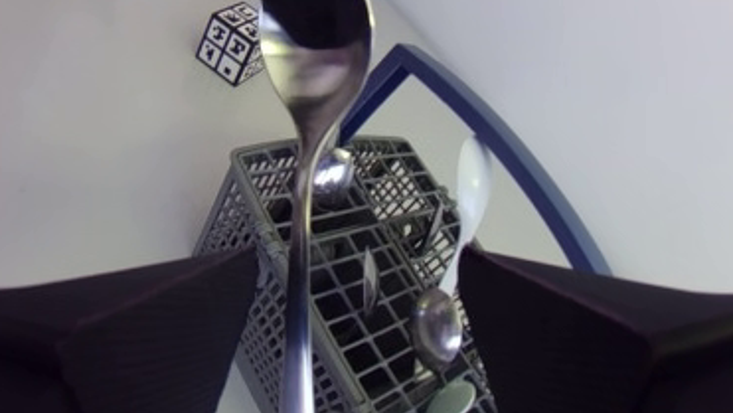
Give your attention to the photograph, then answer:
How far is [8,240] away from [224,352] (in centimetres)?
25.3

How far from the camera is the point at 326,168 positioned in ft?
0.783

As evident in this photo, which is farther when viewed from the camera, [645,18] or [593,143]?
[593,143]

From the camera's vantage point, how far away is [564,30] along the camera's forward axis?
63.7cm

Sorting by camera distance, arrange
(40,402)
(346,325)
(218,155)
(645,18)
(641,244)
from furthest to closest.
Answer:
(641,244)
(645,18)
(218,155)
(346,325)
(40,402)

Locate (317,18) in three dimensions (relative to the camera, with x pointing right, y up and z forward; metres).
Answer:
(-0.011, 0.041, 0.093)

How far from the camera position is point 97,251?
0.276m

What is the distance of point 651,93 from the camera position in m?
0.565

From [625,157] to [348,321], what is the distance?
0.585 meters

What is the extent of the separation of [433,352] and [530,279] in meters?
0.127

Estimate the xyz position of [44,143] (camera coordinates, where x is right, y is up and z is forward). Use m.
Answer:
(-0.258, 0.041, 0.291)

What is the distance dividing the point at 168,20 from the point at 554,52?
581 millimetres

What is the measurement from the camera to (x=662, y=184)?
58.0cm

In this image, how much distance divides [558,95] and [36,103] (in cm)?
71.0

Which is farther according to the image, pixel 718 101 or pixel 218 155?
pixel 718 101

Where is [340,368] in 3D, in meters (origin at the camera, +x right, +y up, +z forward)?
(-0.011, -0.075, 0.197)

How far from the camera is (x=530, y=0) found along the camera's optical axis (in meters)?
0.663

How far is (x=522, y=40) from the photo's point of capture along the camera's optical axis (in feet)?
2.271

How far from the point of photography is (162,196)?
0.333 meters

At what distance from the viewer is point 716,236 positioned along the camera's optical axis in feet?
1.737

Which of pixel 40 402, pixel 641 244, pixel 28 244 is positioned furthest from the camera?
pixel 641 244

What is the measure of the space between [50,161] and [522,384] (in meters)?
0.352

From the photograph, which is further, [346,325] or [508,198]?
[508,198]
